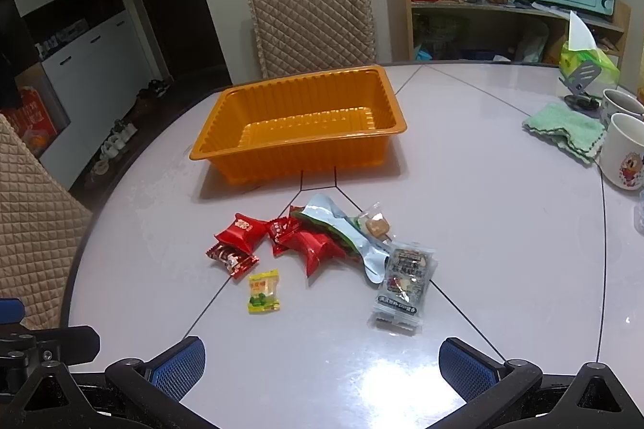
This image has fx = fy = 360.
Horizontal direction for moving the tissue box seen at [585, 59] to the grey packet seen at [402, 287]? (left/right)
Left
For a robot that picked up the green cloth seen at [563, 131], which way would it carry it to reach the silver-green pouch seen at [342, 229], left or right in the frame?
Left
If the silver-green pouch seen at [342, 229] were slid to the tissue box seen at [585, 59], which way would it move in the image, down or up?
Up
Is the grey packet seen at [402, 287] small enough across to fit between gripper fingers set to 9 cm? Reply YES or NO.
YES
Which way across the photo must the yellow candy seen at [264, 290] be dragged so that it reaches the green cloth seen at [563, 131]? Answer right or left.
Right
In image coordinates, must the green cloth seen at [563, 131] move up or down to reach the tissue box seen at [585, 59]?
Up
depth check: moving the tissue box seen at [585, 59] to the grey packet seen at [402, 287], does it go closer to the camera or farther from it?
Closer
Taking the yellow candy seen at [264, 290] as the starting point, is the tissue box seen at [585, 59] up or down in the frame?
Up
